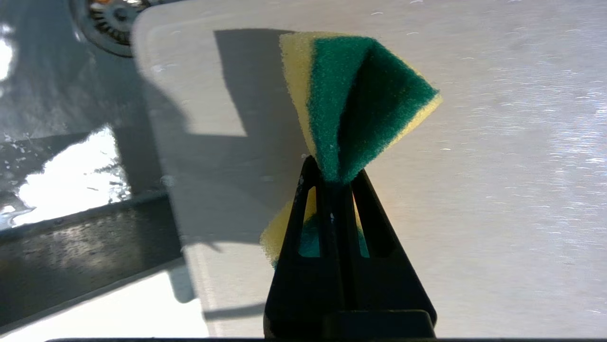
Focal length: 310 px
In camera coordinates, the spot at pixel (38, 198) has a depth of forty centimetres.
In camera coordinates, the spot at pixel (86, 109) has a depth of forty-two centimetres.
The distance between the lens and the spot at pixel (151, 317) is twenty-nine centimetres.
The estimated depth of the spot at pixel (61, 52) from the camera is forty centimetres.
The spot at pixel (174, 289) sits thirty-one centimetres from the camera.
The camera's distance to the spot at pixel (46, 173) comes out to forty centimetres.
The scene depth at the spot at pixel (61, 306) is twenty-five centimetres.
